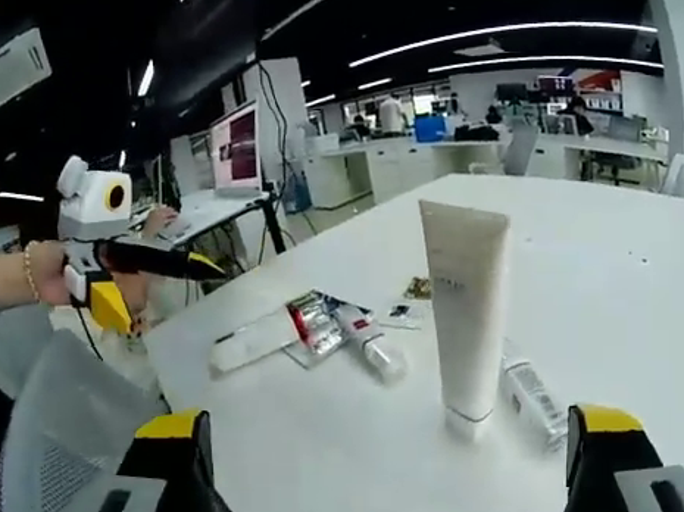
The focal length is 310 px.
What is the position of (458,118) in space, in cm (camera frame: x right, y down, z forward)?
(115.4, -145.7, 285.6)

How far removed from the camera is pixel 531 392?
19.8 centimetres

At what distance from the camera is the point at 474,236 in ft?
0.483

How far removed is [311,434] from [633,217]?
0.796 m

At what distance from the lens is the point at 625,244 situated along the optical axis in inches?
15.61

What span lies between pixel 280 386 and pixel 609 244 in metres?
0.589

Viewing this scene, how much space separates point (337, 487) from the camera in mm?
198

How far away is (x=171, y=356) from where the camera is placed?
1.408 ft

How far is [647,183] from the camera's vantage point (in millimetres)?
2010

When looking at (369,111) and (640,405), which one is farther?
(369,111)

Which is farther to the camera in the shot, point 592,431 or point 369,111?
point 369,111

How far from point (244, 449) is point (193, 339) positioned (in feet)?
0.876

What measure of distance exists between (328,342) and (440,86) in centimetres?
612.0

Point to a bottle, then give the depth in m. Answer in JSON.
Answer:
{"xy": [533, 400], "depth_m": 0.191}

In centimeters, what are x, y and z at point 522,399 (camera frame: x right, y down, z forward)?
(14.3, 11.5, 20.0)

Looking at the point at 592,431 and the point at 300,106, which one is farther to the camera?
the point at 300,106

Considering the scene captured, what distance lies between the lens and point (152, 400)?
1.049 feet

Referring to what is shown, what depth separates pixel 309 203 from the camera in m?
4.240
